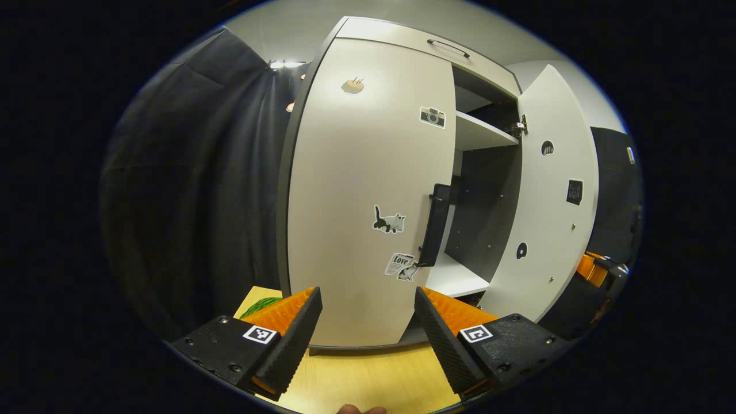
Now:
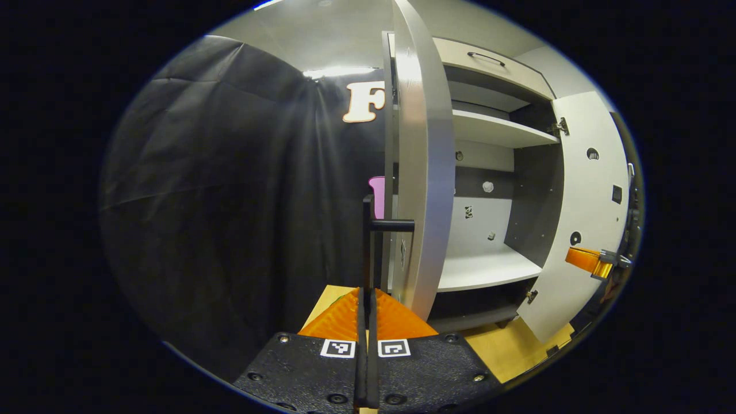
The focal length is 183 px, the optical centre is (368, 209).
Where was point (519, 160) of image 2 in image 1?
[467, 163]
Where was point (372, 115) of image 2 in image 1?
hidden
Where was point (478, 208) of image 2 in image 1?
hidden
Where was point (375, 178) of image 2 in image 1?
hidden
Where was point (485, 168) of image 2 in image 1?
hidden
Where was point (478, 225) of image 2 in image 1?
hidden
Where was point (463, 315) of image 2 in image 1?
hidden
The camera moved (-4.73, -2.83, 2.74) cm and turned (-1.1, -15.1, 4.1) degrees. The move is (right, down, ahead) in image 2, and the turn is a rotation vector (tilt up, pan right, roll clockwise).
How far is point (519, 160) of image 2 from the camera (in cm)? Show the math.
Match in image 1: (467, 163)
Lens distortion: too large to triangulate
Depth ≈ 46.3 cm
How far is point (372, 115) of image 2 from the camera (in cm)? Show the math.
Match in image 1: hidden, so can't triangulate
Depth ≈ 80.7 cm
